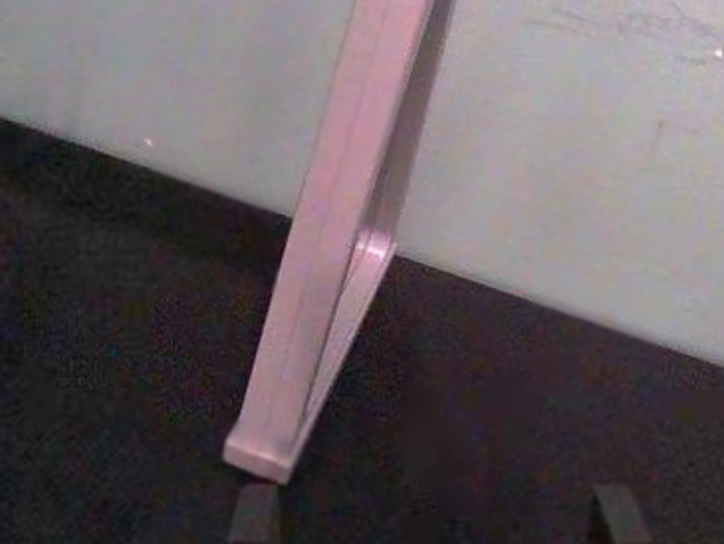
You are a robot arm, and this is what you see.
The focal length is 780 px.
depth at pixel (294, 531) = 27.7 cm.
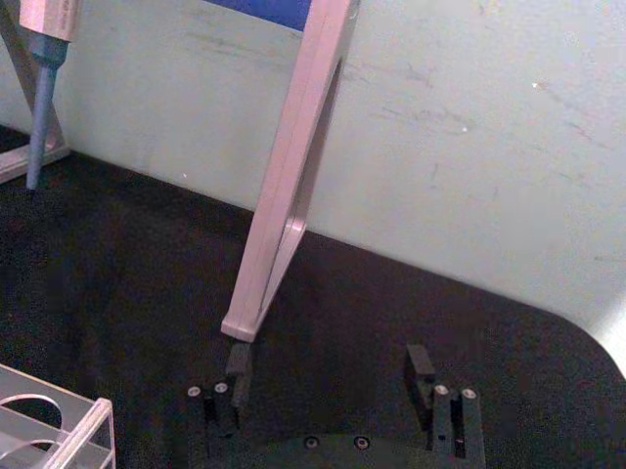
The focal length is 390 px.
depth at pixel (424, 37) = 32.1 cm.
